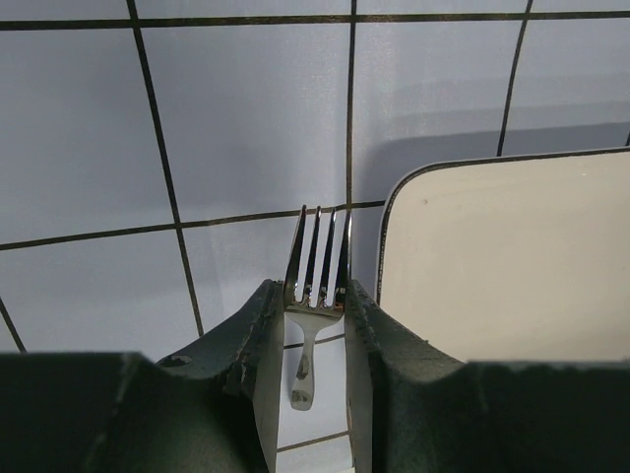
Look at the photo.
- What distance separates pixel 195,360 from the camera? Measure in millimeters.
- 69 millimeters
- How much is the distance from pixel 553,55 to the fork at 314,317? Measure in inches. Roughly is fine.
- 7 inches
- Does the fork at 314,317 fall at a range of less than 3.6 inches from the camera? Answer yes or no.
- No
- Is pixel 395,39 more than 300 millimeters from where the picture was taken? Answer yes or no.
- No
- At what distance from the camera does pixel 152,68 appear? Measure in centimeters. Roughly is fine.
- 15 centimeters
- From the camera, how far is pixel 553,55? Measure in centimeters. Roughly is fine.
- 18 centimeters
